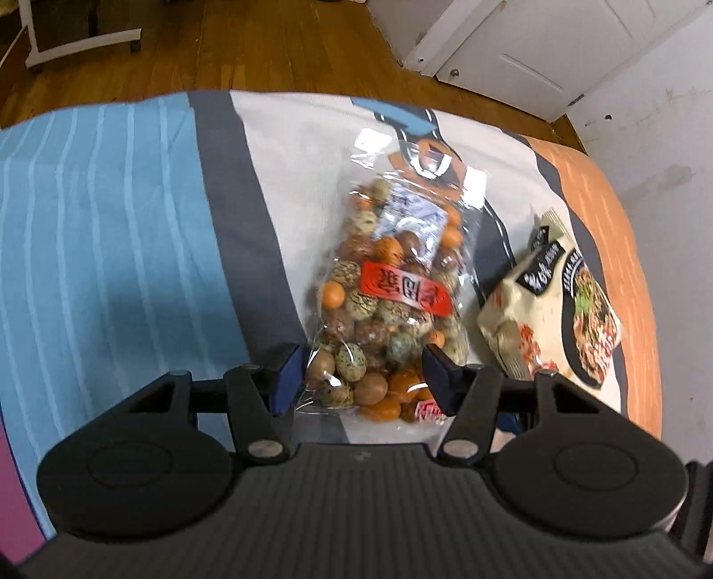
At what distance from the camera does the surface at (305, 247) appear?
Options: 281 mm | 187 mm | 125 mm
187 mm
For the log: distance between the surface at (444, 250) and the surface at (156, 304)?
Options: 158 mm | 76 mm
158 mm
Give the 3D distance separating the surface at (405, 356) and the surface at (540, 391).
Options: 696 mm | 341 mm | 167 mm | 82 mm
82 mm
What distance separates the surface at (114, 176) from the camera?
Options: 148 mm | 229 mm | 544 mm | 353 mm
148 mm
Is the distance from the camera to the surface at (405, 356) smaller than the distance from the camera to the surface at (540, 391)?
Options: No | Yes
No
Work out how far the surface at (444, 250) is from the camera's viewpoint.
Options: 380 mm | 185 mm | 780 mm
185 mm
